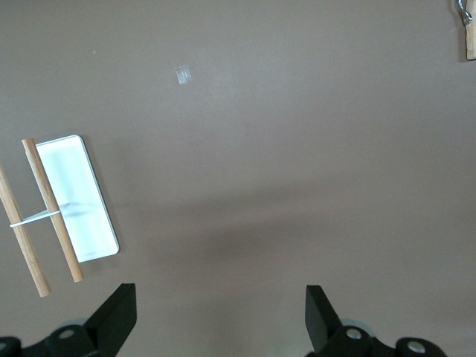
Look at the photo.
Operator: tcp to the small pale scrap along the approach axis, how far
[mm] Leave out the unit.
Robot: 372
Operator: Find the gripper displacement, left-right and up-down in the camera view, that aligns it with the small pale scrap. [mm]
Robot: left by 91 / up by 220
